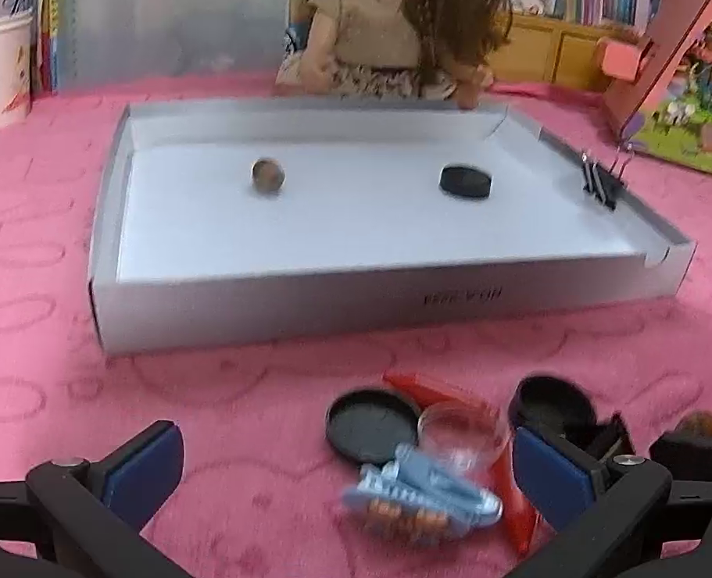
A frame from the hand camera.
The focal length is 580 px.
<question>how far away is the surface at (209, 144) from the camera in this shot
Answer in a sentence.</question>
<answer>The range from the camera to the surface at (209, 144) is 39.8 centimetres.</answer>
<question>In terms of depth, which comes first from the camera: the surface at (265, 531) or the surface at (114, 234)? Answer in a sentence.</question>
<answer>Between the surface at (265, 531) and the surface at (114, 234), the one closer to the camera is the surface at (265, 531).</answer>
<question>what is distance of the surface at (213, 405) to the camera
Answer in a sentence.</question>
<answer>Looking through the camera, the surface at (213, 405) is about 20.5 centimetres away.</answer>
<question>Camera distance of the surface at (495, 271)? Answer in a sentence.</question>
<answer>Looking through the camera, the surface at (495, 271) is about 24.4 centimetres away.</answer>
<question>depth of the surface at (528, 130)
Answer in a sentence.</question>
<answer>The camera depth at the surface at (528, 130) is 42.8 centimetres.</answer>
<question>What distance separates the surface at (317, 132) from the camera? Answer in a sentence.</question>
<answer>The range from the camera to the surface at (317, 132) is 42.1 centimetres.</answer>
<question>Distance between the surface at (495, 271) and the surface at (317, 132) please
Answer in a sentence.</question>
<answer>Measured point to point, the surface at (495, 271) and the surface at (317, 132) are 22.5 centimetres apart.</answer>
